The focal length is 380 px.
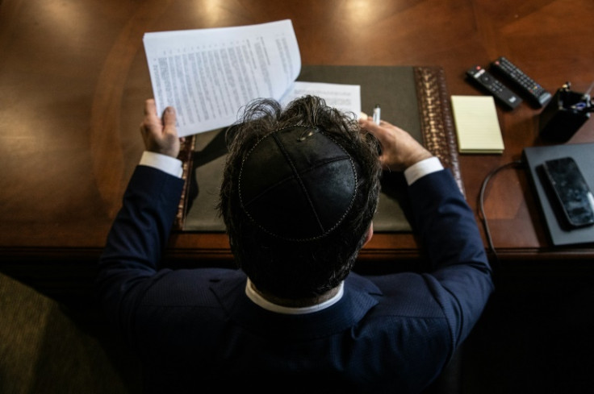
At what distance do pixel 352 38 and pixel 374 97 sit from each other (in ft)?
0.68

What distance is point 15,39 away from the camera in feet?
3.34

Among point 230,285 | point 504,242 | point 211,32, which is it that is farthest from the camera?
point 211,32

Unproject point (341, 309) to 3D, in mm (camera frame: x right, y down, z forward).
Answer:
(67, 168, 565)

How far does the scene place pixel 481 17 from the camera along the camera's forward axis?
1.05m

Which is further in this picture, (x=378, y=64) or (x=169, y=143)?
(x=378, y=64)

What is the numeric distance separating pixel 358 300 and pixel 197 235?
1.24 feet

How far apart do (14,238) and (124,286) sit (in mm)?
306

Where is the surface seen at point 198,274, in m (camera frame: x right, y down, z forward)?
(-0.19, 0.15, 0.72)

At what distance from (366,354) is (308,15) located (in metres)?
0.90

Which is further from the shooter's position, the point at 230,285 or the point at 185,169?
the point at 185,169

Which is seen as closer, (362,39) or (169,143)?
(169,143)

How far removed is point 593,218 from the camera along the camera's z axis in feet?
2.62

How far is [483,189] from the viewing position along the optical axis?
85cm

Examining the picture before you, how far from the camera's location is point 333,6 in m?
1.08

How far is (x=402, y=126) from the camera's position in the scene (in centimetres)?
91

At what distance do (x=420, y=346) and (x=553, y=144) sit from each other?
2.04 feet

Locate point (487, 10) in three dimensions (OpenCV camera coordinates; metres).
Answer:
(0.54, -0.53, 1.06)

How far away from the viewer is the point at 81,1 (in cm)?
108

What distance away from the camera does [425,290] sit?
683mm

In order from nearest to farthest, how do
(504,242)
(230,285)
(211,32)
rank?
1. (230,285)
2. (504,242)
3. (211,32)

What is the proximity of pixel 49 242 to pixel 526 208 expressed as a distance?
1.03m

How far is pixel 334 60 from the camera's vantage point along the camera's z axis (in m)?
1.00
